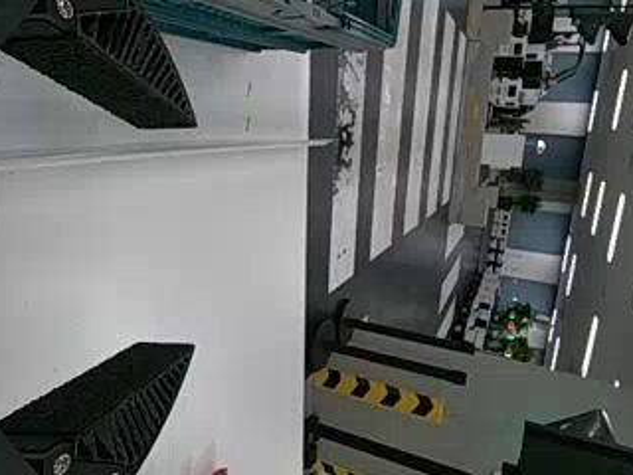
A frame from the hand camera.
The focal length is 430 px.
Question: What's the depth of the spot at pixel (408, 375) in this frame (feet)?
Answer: 8.7

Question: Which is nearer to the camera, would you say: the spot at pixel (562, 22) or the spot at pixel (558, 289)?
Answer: spot at pixel (562, 22)

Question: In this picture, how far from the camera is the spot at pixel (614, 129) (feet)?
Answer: 28.5

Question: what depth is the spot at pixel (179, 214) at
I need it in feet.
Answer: 1.3

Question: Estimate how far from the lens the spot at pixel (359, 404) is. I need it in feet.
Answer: 8.4

